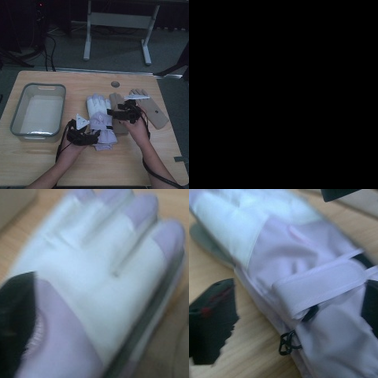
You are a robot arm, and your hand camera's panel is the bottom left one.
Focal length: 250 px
Operator: distance camera the palm located at 88,278
Use metres.
Robot: 0.145
Operator: distance camera pixel 28,327
Use metres.
Robot: 0.087
Operator: distance camera pixel 1,328
Use metres.
Robot: 0.066
Operator: distance camera pixel 106,325
Use metres.
Robot: 0.135
Operator: distance camera pixel 186,263
Use metres.
Robot: 0.215
